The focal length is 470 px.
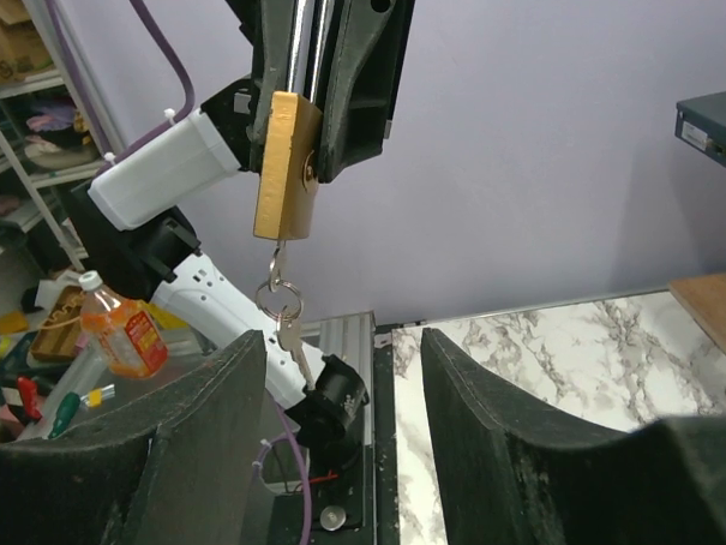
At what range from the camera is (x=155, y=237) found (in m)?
0.460

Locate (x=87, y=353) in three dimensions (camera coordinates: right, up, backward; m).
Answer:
(-0.545, -0.160, -0.919)

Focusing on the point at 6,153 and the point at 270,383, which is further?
the point at 6,153

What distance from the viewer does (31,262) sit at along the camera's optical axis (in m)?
2.498

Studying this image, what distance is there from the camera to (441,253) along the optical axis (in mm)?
781

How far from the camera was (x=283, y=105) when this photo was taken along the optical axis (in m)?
0.141

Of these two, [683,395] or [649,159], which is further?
[649,159]

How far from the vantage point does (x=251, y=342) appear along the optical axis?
12.8cm

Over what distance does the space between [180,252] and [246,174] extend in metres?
0.259

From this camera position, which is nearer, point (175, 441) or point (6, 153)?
point (175, 441)

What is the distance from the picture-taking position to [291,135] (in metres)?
0.142

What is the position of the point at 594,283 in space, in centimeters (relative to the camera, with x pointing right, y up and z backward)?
(39.9, -2.0, -80.9)

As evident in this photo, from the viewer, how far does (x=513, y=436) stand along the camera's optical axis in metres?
0.064

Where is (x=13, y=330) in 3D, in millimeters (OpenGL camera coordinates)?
(-1724, -288, -2293)

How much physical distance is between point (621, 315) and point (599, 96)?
32.7cm

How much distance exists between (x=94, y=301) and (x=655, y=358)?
83.8 centimetres

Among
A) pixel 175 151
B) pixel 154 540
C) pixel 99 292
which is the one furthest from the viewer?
pixel 99 292

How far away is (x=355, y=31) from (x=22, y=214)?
268.9 cm

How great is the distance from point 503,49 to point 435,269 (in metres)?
0.347

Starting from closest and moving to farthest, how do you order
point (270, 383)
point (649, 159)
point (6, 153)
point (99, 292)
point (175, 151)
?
point (175, 151)
point (270, 383)
point (649, 159)
point (99, 292)
point (6, 153)

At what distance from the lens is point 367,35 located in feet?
0.596

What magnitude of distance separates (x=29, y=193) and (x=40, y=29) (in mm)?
2175

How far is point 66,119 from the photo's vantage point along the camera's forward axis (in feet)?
6.874
